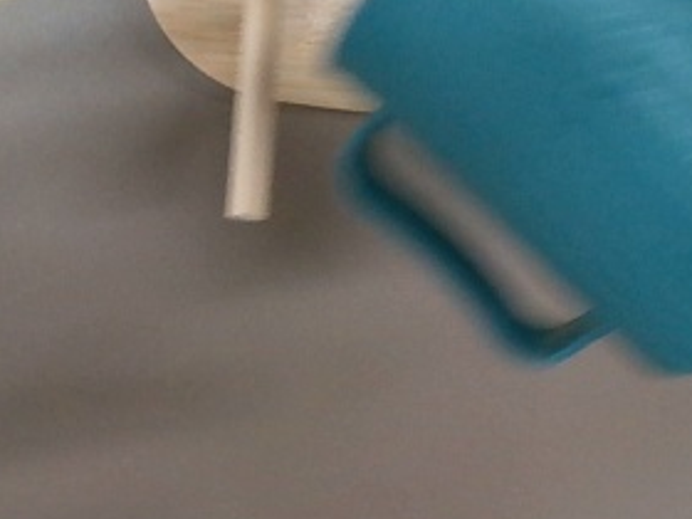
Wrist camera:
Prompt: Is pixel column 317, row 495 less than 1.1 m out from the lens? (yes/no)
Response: Yes

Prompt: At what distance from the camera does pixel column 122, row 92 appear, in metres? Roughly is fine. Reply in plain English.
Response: 0.40 m, roughly.

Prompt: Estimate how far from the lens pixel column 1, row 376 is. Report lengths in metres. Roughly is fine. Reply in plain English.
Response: Roughly 0.41 m.

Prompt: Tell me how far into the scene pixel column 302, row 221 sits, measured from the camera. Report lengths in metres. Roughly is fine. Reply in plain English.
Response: Estimated at 0.43 m.

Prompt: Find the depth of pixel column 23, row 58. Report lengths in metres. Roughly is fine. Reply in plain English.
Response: Looks like 0.39 m.

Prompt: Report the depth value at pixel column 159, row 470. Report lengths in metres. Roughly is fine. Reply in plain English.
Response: Pixel column 159, row 470 sits about 0.44 m away.

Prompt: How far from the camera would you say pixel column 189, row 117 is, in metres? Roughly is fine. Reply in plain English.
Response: Estimated at 0.41 m.

